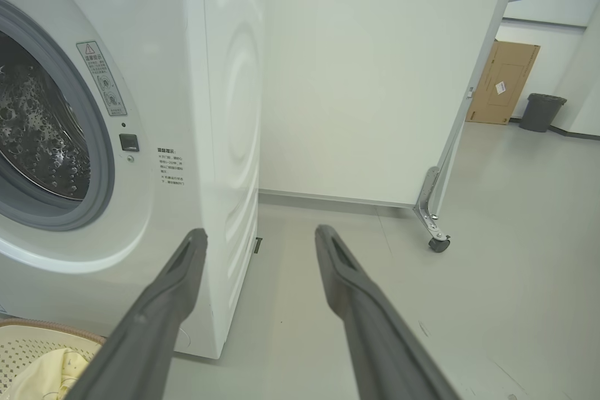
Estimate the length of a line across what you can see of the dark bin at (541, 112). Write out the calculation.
True size ~ 24.3 cm
Opposite edges: (526, 107), (554, 117)
Apparent size = sqrt((554 - 526)**2 + (117 - 107)**2) = 30 px
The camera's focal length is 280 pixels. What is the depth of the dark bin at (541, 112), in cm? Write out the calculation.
Depth = focal length * true size / apparent size = 280 * 24.3 / 30 = 226.8 cm
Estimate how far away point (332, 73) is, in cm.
80.4
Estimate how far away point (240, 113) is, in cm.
46.4
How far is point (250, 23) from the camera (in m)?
0.450
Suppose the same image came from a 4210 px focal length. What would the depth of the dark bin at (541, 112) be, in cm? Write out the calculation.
Depth = focal length * true size / apparent size = 4210 * 24.3 / 30 = 3410.1 cm
